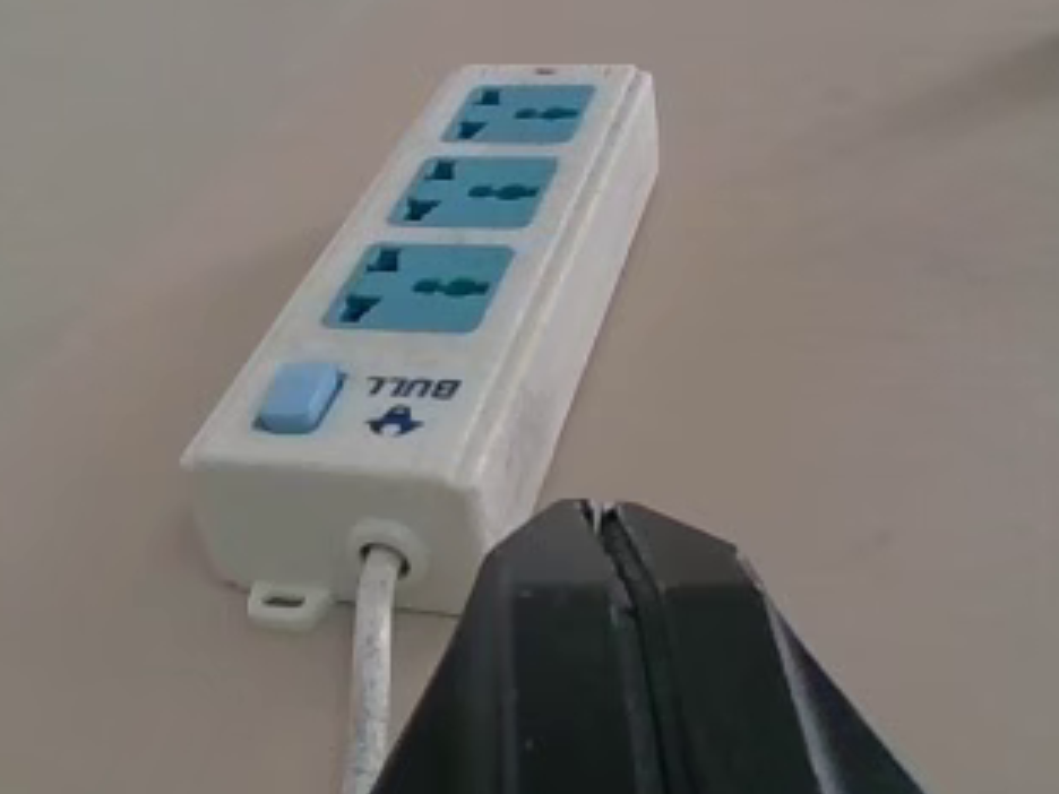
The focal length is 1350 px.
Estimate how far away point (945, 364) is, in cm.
28.1
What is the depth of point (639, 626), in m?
0.073
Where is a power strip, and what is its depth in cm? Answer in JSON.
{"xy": [392, 419], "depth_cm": 23.2}
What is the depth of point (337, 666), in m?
0.240
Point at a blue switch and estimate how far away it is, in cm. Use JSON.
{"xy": [303, 391], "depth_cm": 23.6}
